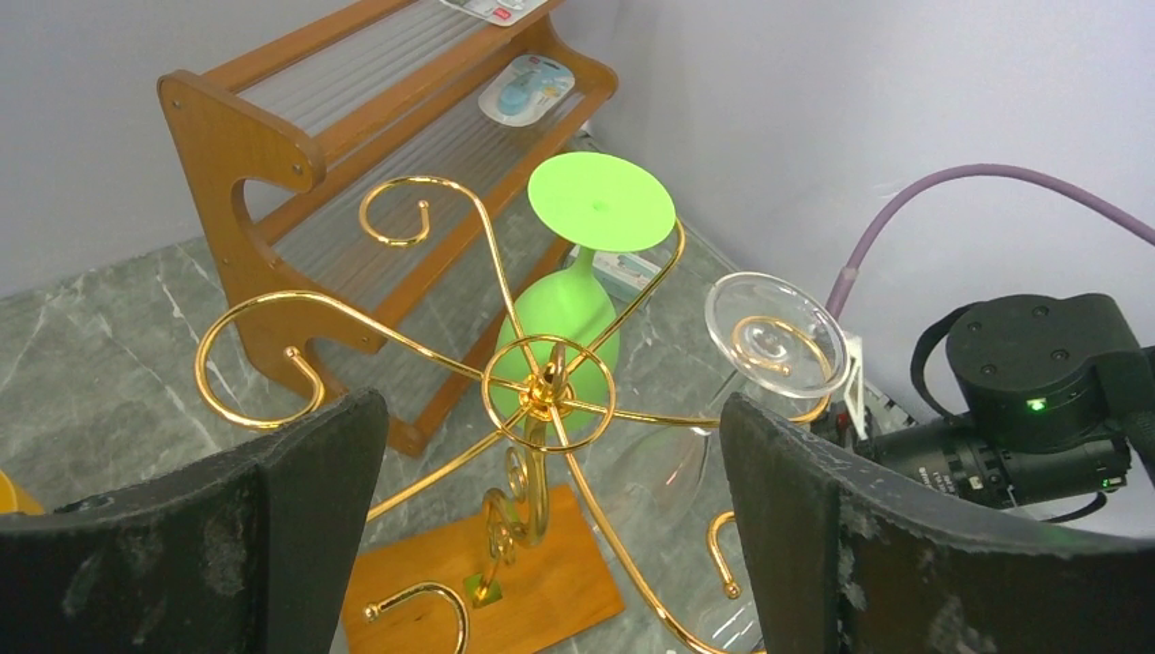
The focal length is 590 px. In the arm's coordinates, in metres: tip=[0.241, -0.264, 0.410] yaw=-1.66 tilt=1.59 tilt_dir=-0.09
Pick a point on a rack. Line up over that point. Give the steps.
Rack: at (338, 109)
Going straight down, the gripper lands: below the picture
Error right in the picture: about -0.127 m
Error up in the picture: about 0.266 m
Picture right, in the arm's axes = (cos(yaw), sin(yaw)) = (cos(-1.66), sin(-1.66)) = (-0.089, -0.996)
Picture up, in the arm's axes = (-sin(yaw), cos(yaw)) = (0.996, -0.089)
Move = error right * picture right + error up * picture up = -0.127 * (-0.089, -0.996) + 0.266 * (0.996, -0.089) = (0.276, 0.103) m
New position = tip + move = (0.241, -0.264) + (0.276, 0.103) = (0.517, -0.161) m
Length of the move = sqrt(0.276^2 + 0.103^2) = 0.295 m
Already lined up (within 0.02 m)? 0.295 >= 0.02, so no
